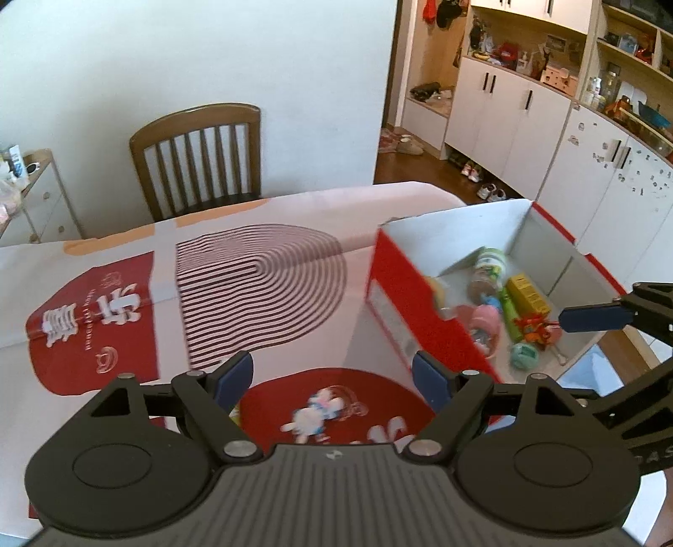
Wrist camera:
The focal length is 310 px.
Comparing how far the spot at (321, 416) and the spot at (324, 65) are from the camera, the farther is the spot at (324, 65).
In this photo, of the spot at (385, 180) and the spot at (264, 330), the one closer to the camera is the spot at (264, 330).
The distance from the spot at (409, 17) to the spot at (385, 180) is 168 cm.
Of the spot at (146, 331) and the spot at (278, 44), nearest the camera position is the spot at (146, 331).
The distance from the camera to the spot at (409, 17) is 203 cm.
The direct distance between the spot at (278, 44) and the spot at (321, 416) works out to 109 cm.
